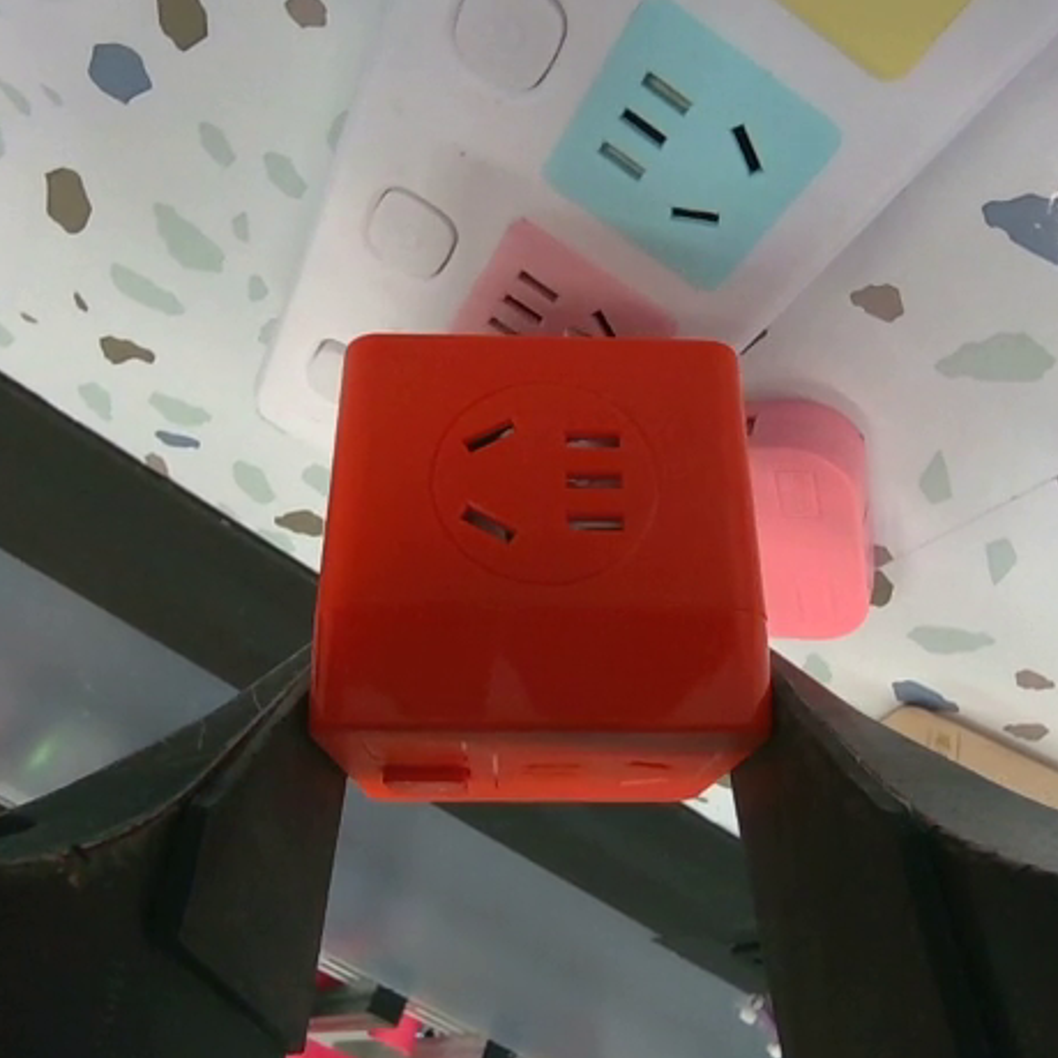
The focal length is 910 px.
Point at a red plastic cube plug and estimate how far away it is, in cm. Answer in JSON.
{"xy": [533, 531], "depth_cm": 12.1}
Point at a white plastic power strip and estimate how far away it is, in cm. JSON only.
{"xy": [406, 150], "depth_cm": 14.9}
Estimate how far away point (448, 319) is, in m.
0.171
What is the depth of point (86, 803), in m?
0.079
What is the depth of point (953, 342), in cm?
17.6
